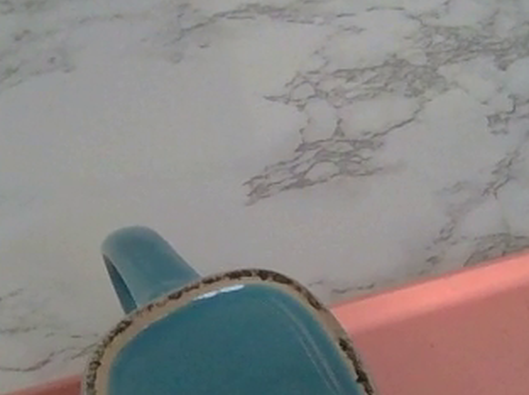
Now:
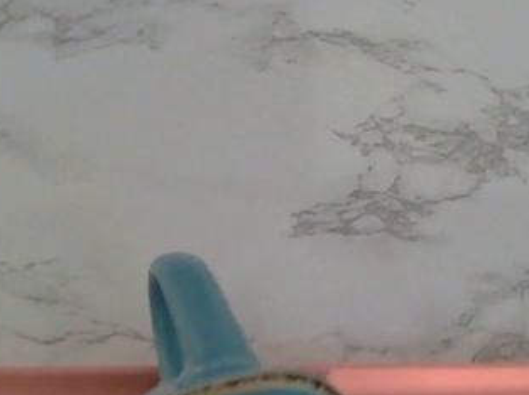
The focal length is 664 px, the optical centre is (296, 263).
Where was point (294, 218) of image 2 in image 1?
[247, 186]
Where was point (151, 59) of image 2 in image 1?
[68, 81]
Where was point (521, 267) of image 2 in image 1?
[487, 170]
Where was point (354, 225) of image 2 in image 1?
[308, 176]
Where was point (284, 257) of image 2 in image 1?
[247, 225]
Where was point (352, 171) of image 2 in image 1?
[292, 128]
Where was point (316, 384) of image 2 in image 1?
[263, 274]
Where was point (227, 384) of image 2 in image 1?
[170, 297]
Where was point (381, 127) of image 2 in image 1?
[309, 80]
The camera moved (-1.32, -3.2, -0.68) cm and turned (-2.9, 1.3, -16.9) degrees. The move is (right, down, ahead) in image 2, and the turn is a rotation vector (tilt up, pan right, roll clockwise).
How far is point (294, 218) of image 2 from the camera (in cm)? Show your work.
Match in image 1: (247, 186)
Lens distortion: small
Corrected for the turn = (247, 186) rotated by (2.9, -1.3, 16.9) degrees = (261, 139)
Disparity in y = 139 - 218 = -79 px
Pixels from centre = 139 - 263 = -124 px
Depth = (focal length * move down - pixels from centre * move ahead) / disparity = (664 * (-3.2) - (-124) * (-0.68)) / (-79) = (-2124.8 - 84.32) / (-79) = -2209.12 / (-79) = 28.0 cm
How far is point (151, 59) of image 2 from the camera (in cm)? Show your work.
Match in image 1: (68, 81)
Lens distortion: small
Corrected for the turn = (68, 81) rotated by (2.9, -1.3, 16.9) degrees = (117, -19)
Disparity in y = -19 - 59 = -78 px
Pixels from centre = -19 - 263 = -282 px
Depth = (focal length * move down - pixels from centre * move ahead) / disparity = (664 * (-3.2) - (-282) * (-0.68)) / (-78) = (-2124.8 - 191.76) / (-78) = -2316.56 / (-78) = 29.7 cm
